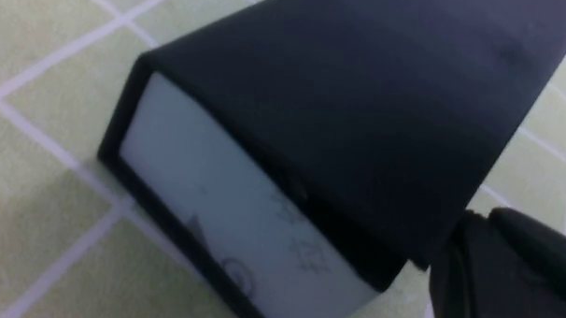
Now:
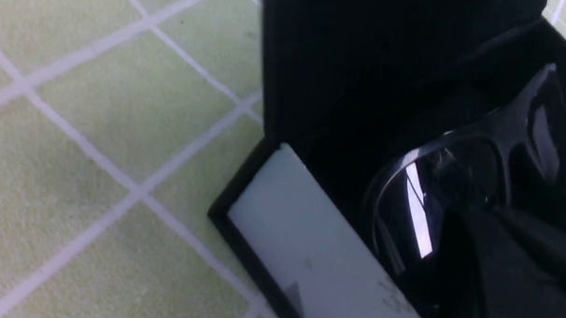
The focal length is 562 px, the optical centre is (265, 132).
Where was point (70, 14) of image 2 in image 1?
out of view
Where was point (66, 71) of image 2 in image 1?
out of view
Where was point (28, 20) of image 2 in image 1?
out of view
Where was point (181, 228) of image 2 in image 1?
[38, 133]
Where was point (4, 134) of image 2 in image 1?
out of view
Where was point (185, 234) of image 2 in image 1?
[42, 138]
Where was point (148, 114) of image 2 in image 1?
[9, 23]
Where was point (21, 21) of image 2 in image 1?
out of view
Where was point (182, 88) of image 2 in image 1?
out of view
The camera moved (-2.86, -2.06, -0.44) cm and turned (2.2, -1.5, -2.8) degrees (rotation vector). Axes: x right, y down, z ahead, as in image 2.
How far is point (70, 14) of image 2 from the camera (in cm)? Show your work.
Match in image 1: out of view, so can't triangulate
Depth ≈ 16.0 cm
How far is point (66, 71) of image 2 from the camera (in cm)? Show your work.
Match in image 1: out of view, so can't triangulate
Depth ≈ 14.8 cm
